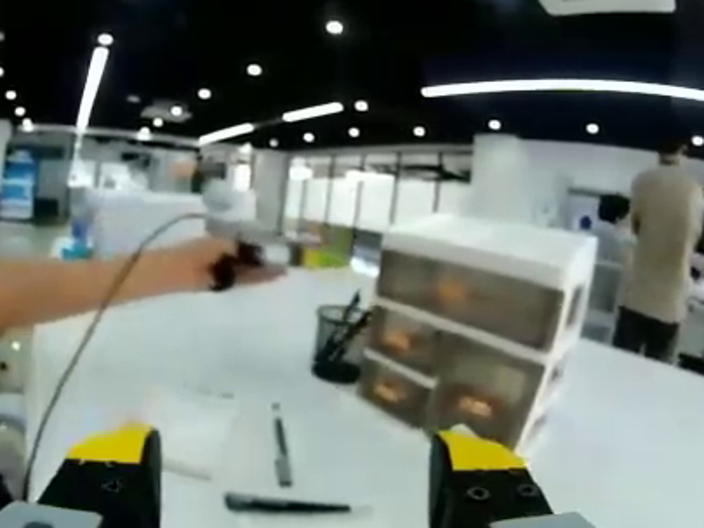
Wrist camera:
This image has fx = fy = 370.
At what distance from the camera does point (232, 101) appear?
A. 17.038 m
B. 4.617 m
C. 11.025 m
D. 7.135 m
B
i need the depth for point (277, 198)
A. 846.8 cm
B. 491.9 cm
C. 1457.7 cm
B
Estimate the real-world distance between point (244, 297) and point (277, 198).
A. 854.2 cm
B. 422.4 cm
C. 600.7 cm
B
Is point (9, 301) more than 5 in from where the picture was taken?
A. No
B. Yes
B
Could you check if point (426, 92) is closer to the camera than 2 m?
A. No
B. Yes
A
